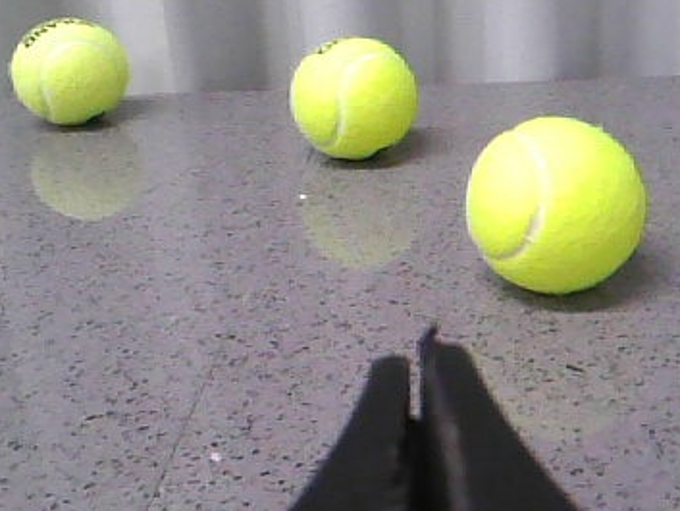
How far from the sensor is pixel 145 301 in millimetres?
379

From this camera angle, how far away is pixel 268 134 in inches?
22.35

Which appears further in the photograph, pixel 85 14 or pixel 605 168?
pixel 85 14

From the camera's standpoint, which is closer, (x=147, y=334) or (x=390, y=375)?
(x=390, y=375)

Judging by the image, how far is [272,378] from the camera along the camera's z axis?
12.65 inches

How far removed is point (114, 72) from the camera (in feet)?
1.946

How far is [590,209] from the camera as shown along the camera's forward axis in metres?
0.324

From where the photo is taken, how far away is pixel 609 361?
1.028 feet

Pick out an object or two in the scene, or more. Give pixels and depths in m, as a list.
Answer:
- tennis ball (555,205): 0.323 m

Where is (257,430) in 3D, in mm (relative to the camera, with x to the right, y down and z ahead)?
(-25, 52, 296)

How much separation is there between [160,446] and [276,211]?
0.588 ft

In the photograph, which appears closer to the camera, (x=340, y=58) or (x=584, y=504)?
(x=584, y=504)

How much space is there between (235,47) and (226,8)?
0.029 meters

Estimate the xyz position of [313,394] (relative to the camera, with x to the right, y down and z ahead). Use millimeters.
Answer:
(-8, 44, 311)

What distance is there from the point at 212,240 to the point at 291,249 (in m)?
0.040

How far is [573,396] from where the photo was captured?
0.297 m

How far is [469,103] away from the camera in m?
0.602

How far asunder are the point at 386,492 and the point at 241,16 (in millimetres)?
622
